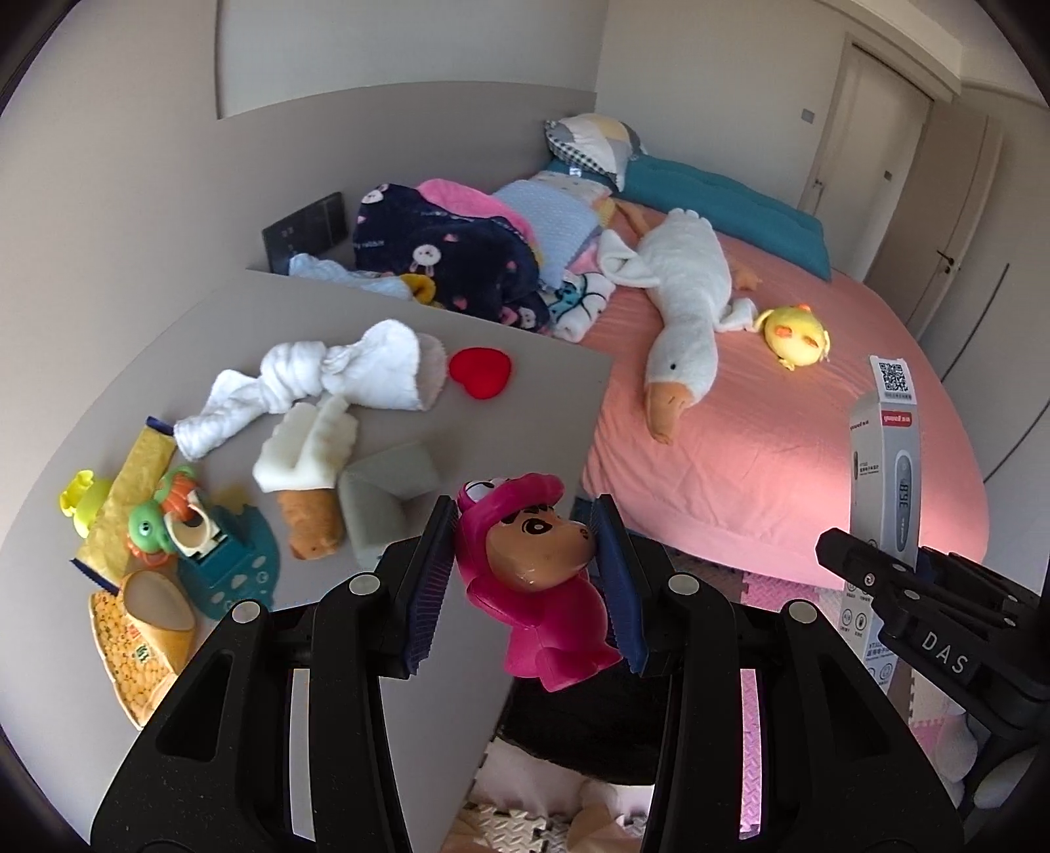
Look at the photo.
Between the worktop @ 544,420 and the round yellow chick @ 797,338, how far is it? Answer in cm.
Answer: 89.3 centimeters
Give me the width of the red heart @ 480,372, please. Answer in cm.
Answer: 4.5 centimeters
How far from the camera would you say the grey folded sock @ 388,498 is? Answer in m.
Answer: 0.209 meters
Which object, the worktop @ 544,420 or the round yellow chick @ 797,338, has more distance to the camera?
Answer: the round yellow chick
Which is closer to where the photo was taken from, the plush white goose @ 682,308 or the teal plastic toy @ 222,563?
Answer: the teal plastic toy
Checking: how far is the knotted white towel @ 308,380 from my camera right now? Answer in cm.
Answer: 25.7 centimeters
